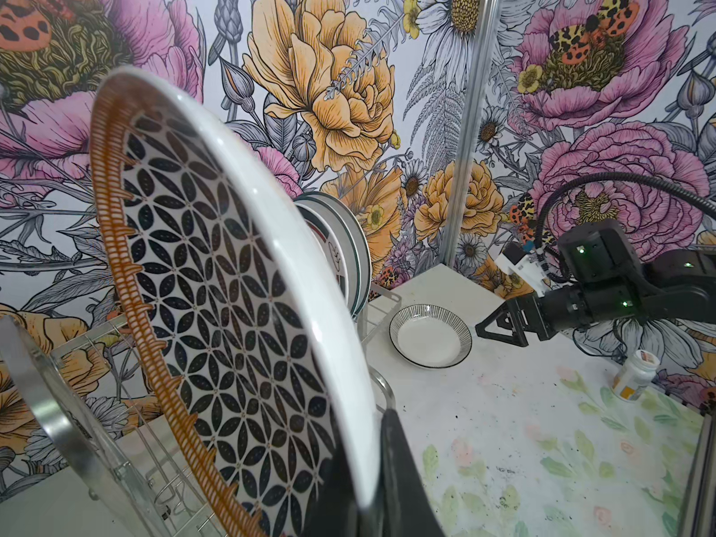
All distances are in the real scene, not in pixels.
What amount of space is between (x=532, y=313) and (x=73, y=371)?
71.7 cm

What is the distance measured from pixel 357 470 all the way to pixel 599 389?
0.831 metres

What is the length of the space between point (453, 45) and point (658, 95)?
1.450 feet

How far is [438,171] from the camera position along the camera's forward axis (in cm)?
89.0

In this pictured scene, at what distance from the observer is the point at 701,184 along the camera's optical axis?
550 mm

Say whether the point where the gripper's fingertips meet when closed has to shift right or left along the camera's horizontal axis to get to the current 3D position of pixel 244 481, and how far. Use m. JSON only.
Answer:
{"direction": "left", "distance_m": 0.066}

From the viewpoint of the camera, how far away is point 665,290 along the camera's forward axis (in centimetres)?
34.0

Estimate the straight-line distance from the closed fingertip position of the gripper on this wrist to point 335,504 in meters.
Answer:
0.034

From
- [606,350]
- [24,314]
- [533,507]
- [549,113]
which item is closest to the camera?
[24,314]

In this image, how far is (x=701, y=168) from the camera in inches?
21.37

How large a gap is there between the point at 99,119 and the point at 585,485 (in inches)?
29.76

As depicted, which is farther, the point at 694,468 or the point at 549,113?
the point at 549,113

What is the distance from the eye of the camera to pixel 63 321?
0.473 metres

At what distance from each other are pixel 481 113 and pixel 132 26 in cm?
79.3

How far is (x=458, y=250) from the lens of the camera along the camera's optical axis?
1074mm

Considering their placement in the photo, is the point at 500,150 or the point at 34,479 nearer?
the point at 34,479

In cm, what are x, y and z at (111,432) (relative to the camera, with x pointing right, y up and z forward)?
(-45.4, -28.4, 59.3)

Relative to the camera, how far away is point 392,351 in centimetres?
75.5

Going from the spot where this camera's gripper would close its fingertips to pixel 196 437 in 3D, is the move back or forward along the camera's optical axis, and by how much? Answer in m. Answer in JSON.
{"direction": "forward", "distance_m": 0.097}

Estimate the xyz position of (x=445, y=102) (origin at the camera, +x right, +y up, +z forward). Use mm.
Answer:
(238, 419, 791)

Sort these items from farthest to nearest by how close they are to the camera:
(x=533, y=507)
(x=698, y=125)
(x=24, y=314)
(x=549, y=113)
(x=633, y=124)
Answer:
(x=549, y=113) > (x=633, y=124) > (x=698, y=125) > (x=533, y=507) > (x=24, y=314)

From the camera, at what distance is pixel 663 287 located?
34.3cm

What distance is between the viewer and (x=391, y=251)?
2.954 ft

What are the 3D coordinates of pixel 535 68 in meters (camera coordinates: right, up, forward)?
(0.433, 0.454, 0.698)

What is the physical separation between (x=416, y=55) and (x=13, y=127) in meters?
0.687

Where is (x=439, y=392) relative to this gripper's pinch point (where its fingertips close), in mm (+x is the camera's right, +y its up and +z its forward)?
(177, -206, 570)
